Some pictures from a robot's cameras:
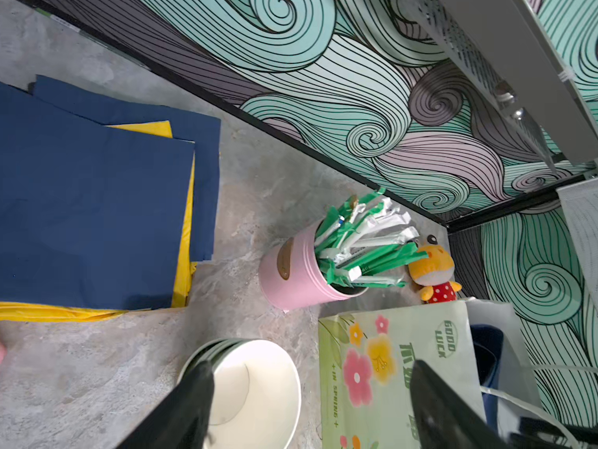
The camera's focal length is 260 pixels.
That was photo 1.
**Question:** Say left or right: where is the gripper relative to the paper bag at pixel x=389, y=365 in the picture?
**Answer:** left

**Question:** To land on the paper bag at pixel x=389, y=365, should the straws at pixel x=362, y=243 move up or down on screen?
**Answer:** down

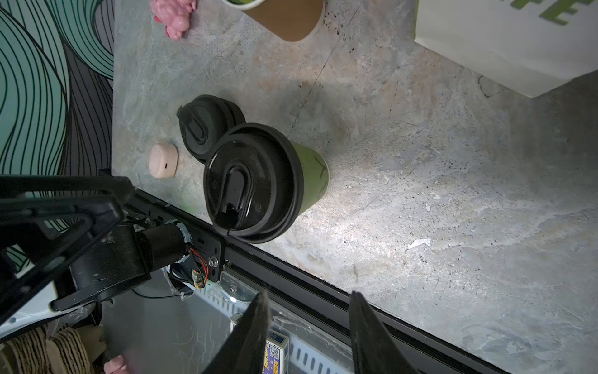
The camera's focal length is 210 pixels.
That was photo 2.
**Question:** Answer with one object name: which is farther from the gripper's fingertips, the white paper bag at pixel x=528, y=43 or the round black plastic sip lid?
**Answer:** the white paper bag

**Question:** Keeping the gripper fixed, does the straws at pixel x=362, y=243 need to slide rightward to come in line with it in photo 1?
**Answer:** nope

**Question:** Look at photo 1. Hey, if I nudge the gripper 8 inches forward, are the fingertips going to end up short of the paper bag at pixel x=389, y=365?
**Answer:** nope

